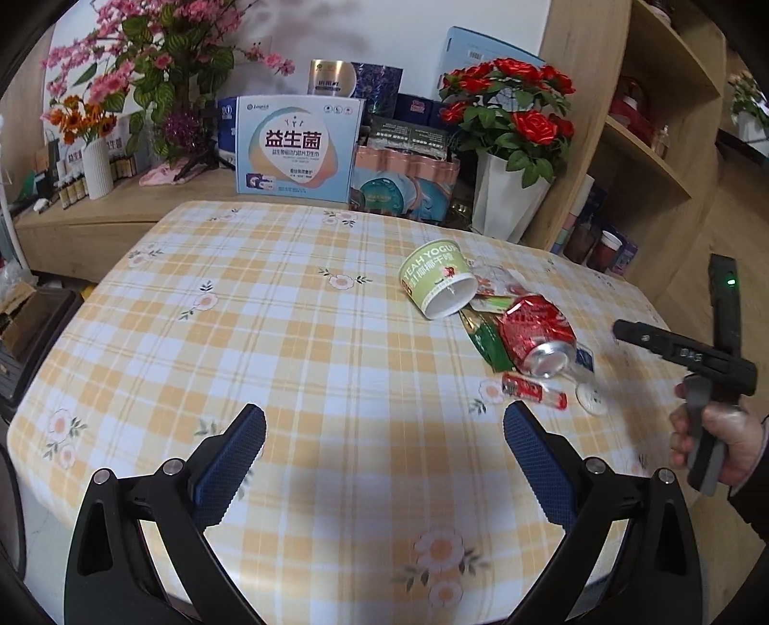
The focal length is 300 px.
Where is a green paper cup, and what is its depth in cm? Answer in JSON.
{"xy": [436, 276], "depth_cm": 30.0}
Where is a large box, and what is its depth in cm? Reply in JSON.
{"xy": [294, 144], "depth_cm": 52.2}
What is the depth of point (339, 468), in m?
0.205
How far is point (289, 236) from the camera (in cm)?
42.6
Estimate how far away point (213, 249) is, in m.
0.373
